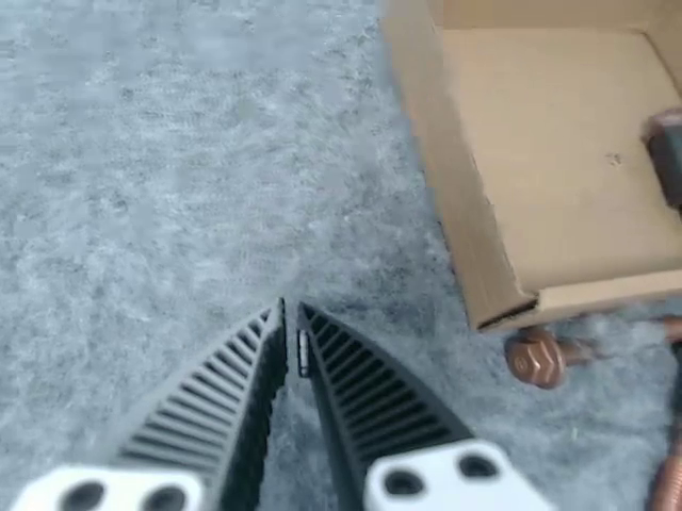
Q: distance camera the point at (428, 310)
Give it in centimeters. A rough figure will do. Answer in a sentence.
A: From the lens, the point at (428, 310) is about 17cm away.
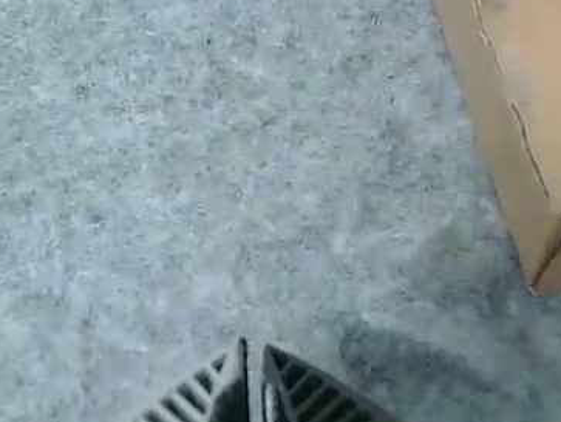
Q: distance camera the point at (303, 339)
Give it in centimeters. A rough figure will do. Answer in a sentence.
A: From the lens, the point at (303, 339) is about 19cm away.
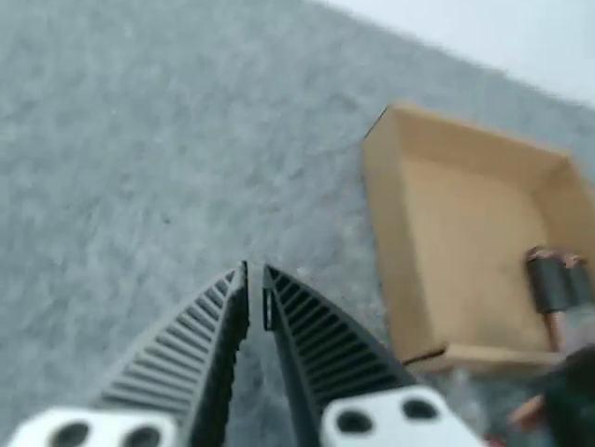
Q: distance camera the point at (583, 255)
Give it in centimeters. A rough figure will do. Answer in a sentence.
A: From the lens, the point at (583, 255) is about 27cm away.
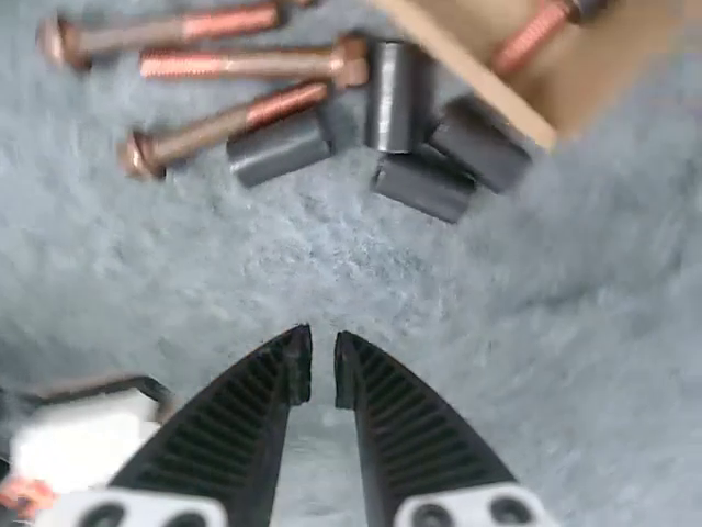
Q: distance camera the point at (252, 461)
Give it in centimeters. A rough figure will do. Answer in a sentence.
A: From the lens, the point at (252, 461) is about 9cm away.
